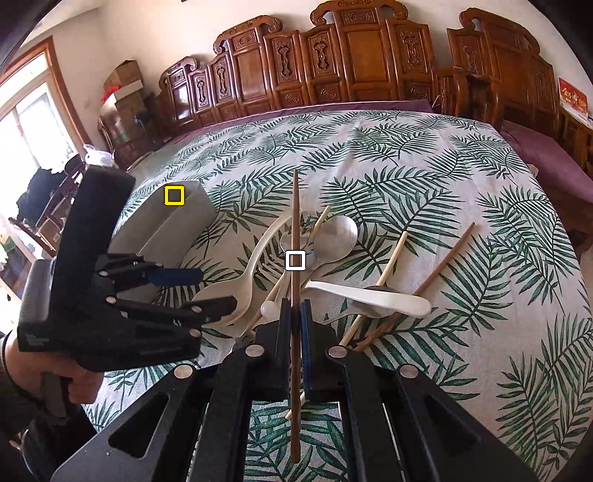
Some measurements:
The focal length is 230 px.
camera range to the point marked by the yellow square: 33.9 cm
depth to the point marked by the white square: 15.5 cm
